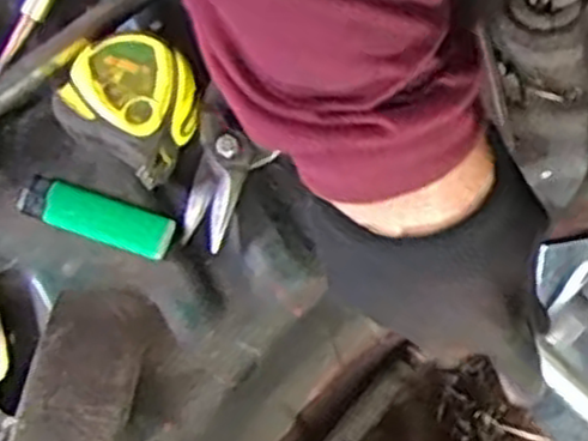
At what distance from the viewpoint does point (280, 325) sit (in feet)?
1.627

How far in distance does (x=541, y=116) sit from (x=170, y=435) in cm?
26.7

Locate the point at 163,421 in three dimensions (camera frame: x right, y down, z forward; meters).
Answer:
(-0.066, 0.102, 0.470)

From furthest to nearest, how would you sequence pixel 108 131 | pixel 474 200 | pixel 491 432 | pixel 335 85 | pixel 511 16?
pixel 491 432, pixel 511 16, pixel 108 131, pixel 474 200, pixel 335 85

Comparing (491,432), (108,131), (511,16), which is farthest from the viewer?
(491,432)

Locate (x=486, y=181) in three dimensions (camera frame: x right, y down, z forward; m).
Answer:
(0.078, -0.016, 0.363)

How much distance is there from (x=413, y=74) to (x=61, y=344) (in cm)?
23.9

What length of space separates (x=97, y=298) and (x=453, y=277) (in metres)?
0.204

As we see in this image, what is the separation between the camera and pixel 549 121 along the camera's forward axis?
0.508 metres

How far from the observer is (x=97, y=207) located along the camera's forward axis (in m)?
0.495

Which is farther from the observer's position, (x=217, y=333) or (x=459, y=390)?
(x=459, y=390)

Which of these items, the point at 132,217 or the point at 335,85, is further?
the point at 132,217

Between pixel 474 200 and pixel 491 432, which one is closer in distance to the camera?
pixel 474 200

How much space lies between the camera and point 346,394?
23.71 inches

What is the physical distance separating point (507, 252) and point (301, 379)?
239 millimetres

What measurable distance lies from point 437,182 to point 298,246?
0.148 metres

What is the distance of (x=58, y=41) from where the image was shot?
1.661ft

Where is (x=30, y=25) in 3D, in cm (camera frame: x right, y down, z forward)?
(-14.1, -10.5, 50.8)

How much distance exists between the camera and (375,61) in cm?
32.1

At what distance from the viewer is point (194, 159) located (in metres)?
0.505

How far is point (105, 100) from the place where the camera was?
48.2 cm

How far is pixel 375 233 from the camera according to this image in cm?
37.3

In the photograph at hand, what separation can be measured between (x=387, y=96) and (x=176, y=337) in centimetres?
21.1
